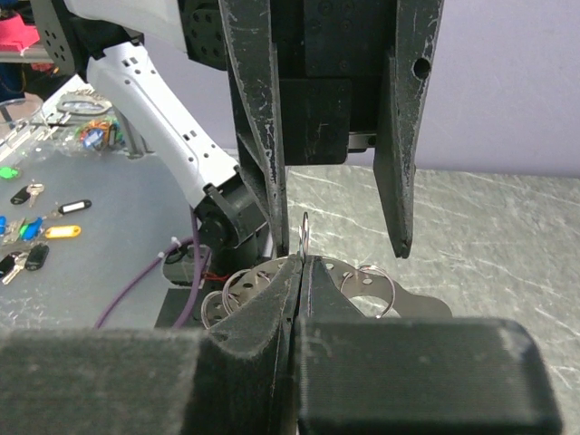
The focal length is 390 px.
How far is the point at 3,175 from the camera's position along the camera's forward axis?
2.408 feet

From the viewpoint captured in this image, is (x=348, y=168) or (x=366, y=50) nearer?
(x=366, y=50)

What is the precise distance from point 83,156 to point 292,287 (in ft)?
2.601

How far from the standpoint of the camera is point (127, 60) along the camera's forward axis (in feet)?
1.483

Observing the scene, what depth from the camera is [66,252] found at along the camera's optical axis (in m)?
0.597

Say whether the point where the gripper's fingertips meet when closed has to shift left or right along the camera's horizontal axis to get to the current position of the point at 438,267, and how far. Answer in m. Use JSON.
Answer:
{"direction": "right", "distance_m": 0.210}

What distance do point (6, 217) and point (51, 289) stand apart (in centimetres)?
19.3

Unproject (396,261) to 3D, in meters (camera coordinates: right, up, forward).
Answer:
(0.158, -0.065, 0.570)

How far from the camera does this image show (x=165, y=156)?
470mm

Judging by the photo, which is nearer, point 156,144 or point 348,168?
point 156,144

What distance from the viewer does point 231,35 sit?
0.163 metres

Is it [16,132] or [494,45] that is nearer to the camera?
[494,45]

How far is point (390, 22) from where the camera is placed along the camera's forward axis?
17.0 centimetres

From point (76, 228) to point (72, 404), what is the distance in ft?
2.201

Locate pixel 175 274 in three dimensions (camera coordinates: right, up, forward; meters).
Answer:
(-0.156, -0.077, 0.552)

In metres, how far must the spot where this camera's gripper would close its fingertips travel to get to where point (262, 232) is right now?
0.464

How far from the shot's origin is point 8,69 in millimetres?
1263

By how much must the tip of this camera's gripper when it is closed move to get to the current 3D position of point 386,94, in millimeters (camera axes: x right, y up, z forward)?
(37, 74, 27)

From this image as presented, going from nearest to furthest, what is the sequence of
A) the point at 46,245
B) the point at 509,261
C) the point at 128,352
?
the point at 128,352
the point at 509,261
the point at 46,245

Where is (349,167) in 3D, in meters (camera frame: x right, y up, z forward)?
(0.115, 0.097, 0.750)

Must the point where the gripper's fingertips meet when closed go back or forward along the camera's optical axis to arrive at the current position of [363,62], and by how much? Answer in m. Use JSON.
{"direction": "forward", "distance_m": 0.045}

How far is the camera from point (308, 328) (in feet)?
0.114

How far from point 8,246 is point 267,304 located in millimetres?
652

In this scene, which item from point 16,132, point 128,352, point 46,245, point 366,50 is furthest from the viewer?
point 16,132

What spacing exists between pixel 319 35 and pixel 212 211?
0.301 m

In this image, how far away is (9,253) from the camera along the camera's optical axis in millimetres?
595

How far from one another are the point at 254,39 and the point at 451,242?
0.519m
